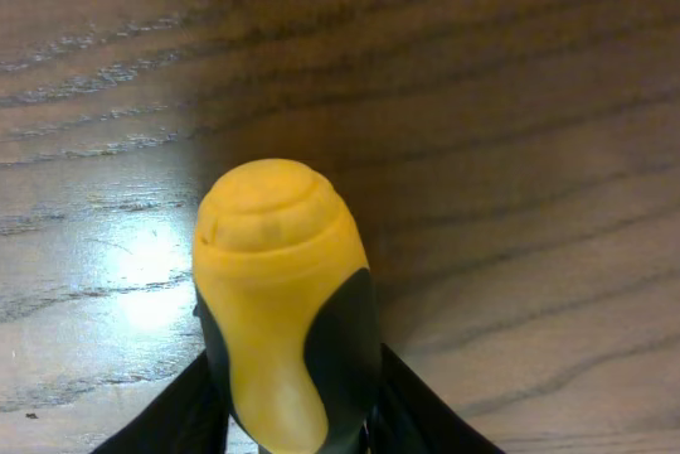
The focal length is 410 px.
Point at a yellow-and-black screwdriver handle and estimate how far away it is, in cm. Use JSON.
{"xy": [280, 264], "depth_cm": 6.6}
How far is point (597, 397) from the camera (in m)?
0.103
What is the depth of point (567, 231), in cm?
8.3
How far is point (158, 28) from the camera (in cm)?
6.6
